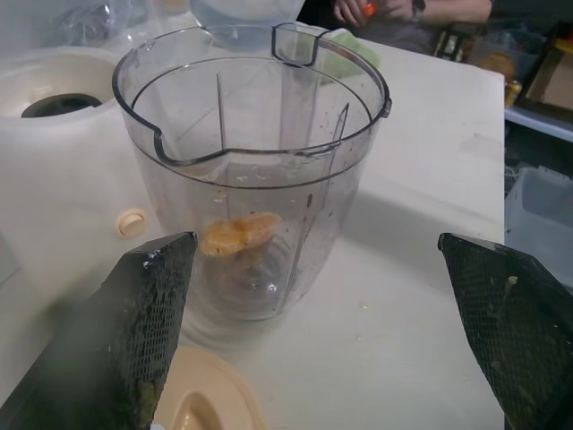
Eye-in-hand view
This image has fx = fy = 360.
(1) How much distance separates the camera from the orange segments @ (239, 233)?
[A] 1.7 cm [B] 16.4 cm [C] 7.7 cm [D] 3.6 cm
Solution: B
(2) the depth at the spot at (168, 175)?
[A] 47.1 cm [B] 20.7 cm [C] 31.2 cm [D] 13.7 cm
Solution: D
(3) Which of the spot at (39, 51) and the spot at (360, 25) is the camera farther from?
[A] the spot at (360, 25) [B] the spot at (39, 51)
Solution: A
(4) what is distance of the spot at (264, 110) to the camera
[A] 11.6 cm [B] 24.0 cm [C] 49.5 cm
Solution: B
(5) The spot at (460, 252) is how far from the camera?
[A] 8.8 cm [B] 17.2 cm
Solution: A
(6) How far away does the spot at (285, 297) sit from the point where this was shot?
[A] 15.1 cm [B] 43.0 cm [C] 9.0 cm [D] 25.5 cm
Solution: D
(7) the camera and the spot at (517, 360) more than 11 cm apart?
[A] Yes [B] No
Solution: B
